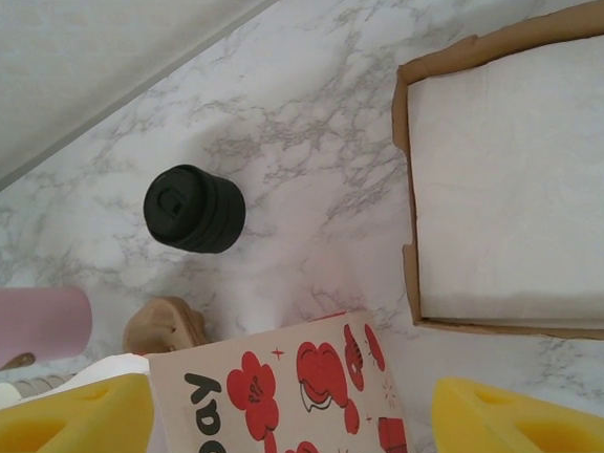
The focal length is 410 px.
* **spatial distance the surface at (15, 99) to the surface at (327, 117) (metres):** 0.467
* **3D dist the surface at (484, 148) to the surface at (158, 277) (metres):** 0.403
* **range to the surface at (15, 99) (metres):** 0.577
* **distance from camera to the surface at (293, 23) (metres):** 0.462
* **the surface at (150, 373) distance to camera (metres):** 0.149
